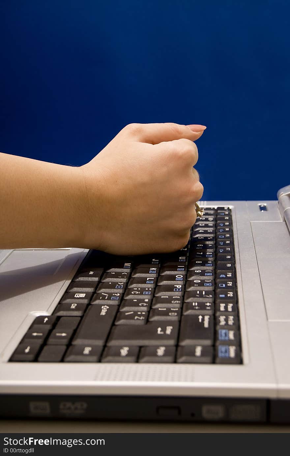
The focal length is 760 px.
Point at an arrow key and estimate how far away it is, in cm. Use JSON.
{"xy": [25, 352], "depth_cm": 36.3}
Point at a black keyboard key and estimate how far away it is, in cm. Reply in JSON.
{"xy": [145, 334], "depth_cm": 37.4}
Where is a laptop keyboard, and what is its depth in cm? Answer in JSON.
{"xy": [148, 306], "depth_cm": 40.7}
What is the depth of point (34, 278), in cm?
46.3
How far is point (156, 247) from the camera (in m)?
0.497
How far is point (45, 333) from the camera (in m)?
0.380
